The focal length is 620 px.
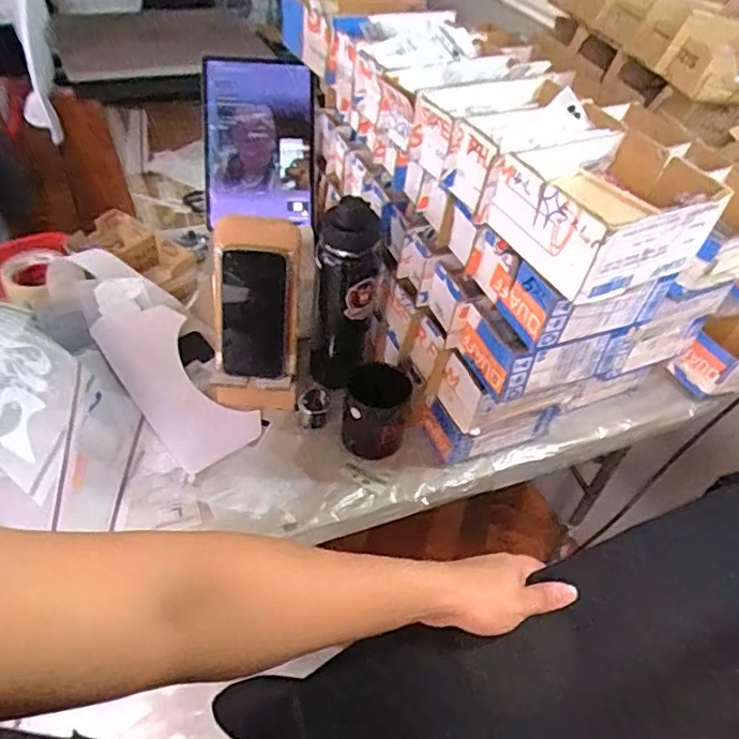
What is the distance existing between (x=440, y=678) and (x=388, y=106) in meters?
0.561

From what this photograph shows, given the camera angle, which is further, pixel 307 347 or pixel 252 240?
pixel 307 347

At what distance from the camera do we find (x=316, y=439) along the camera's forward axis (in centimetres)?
79.0

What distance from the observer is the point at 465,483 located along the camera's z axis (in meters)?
0.790

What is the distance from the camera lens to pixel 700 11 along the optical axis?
78.1 cm

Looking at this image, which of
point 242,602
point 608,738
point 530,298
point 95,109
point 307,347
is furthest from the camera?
point 95,109

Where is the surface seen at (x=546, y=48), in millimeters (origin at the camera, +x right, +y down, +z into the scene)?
(285, -516, 994)

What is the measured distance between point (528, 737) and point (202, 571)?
31.0 cm

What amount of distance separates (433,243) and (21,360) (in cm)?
46.7

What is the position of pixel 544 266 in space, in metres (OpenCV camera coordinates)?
(0.154, -0.091, 0.543)

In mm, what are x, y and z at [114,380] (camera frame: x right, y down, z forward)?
(-333, 15, 806)

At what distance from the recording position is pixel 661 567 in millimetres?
558

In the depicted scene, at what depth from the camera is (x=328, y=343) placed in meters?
0.832

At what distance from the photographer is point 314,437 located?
0.792 meters

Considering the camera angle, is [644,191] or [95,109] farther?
[95,109]

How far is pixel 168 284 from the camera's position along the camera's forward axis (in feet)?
3.104

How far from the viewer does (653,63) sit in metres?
0.866

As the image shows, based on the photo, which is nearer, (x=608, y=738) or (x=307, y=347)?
(x=608, y=738)

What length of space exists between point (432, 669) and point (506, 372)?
0.286 meters

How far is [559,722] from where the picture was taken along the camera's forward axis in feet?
1.603

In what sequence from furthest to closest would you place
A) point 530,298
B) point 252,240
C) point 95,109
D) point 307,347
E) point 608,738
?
point 95,109 > point 307,347 > point 252,240 > point 530,298 > point 608,738

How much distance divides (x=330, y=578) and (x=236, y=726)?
0.826 ft

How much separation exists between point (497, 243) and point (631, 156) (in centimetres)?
15.6
